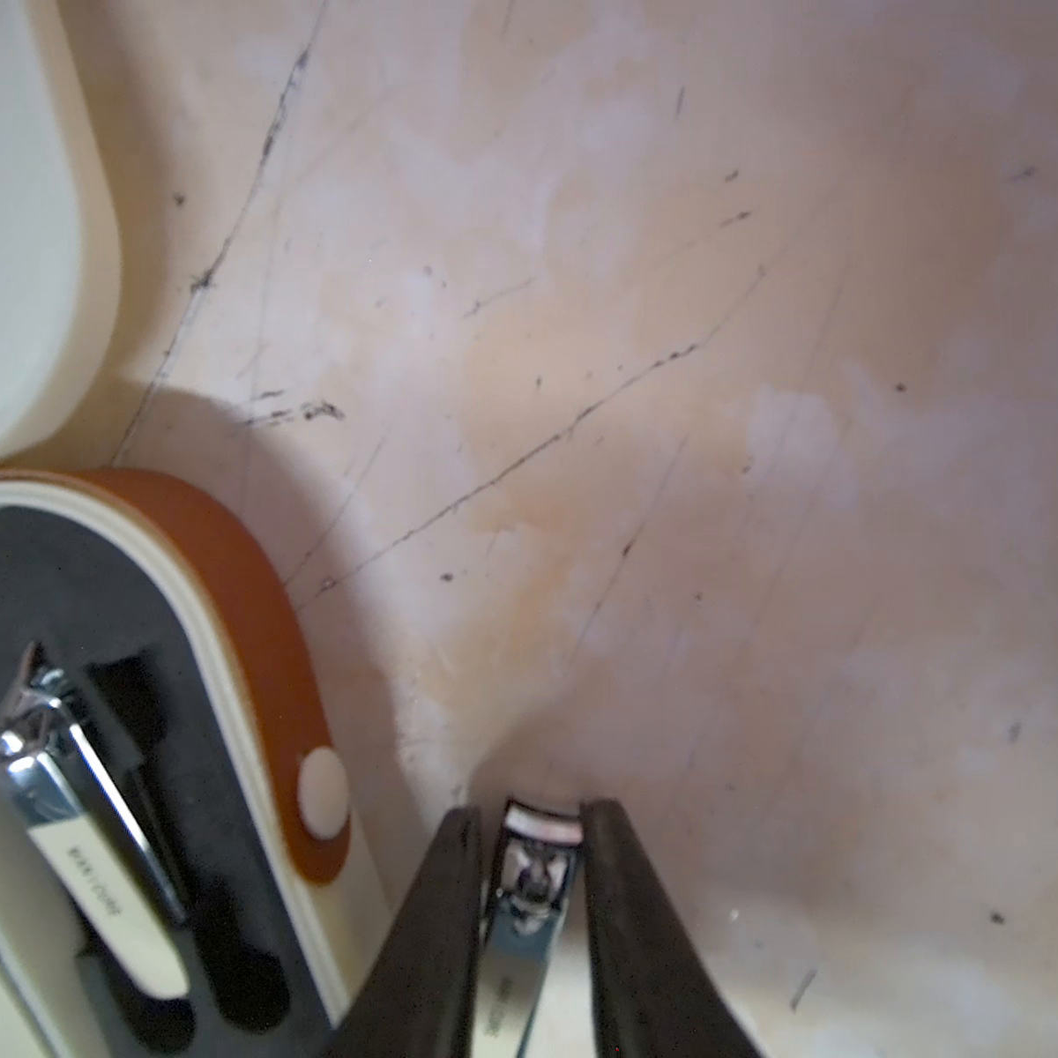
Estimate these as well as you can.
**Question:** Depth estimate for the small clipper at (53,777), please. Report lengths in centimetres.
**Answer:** 8.5

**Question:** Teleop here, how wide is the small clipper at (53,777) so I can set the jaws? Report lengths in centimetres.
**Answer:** 1.4

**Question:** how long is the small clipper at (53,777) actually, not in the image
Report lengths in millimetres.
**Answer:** 52

